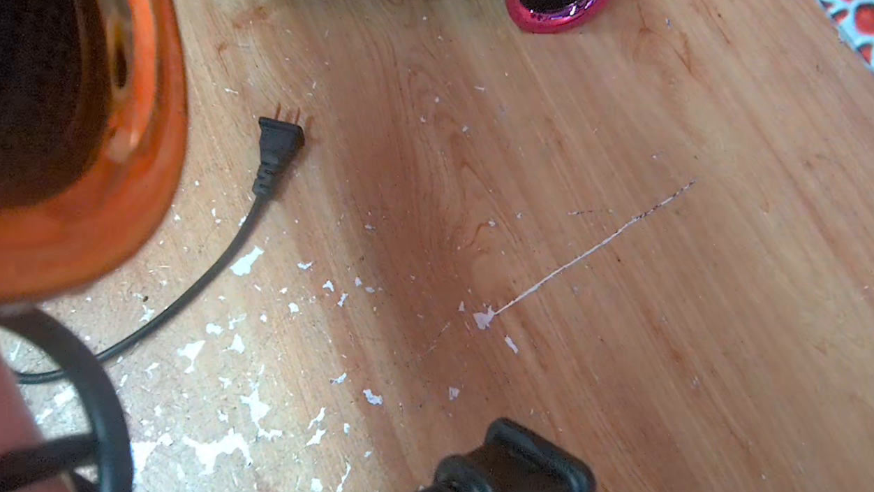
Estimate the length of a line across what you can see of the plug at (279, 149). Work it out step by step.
True span ≈ 3.7 cm
Edges: (276, 187), (282, 121)
Apparent span = √((282 - 276)² + (187 - 121)²) = 66 px
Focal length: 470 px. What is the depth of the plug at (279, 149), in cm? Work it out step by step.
Distance from the camera = focal length × true span / apparent span = 470 × 3.7 / 66 = 26.3 cm
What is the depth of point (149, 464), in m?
0.235
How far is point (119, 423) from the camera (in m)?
0.074
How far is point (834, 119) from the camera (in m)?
0.343
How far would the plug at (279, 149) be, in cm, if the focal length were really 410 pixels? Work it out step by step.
Distance from the camera = focal length × true span / apparent span = 410 × 3.7 / 66 = 23.0 cm
